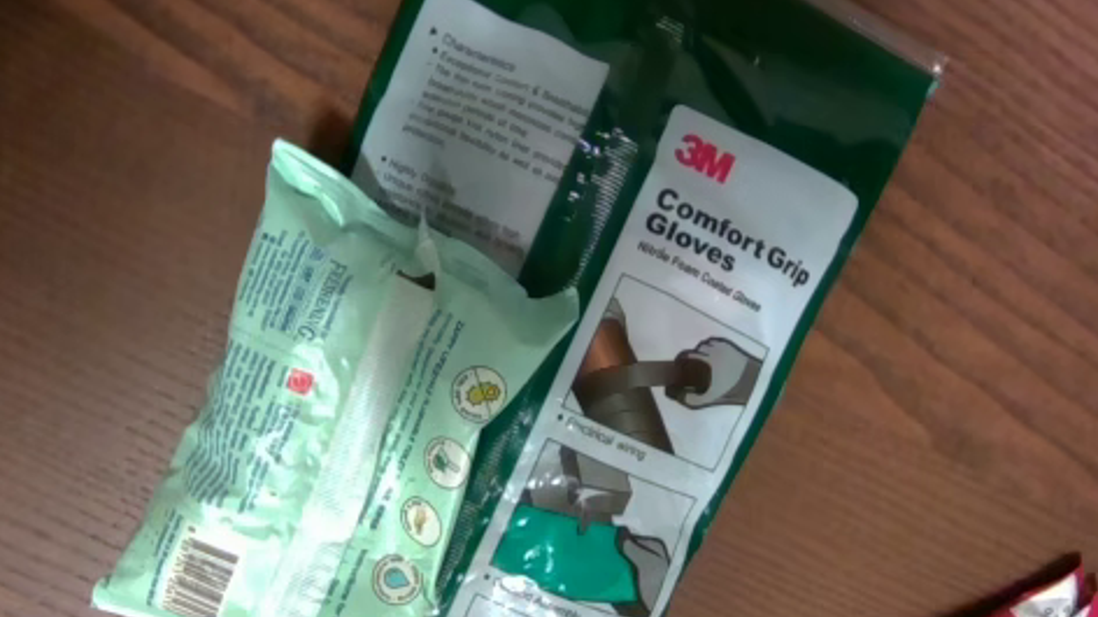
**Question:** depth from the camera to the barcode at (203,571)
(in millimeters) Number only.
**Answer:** 182

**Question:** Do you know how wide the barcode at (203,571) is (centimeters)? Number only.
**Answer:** 1.4

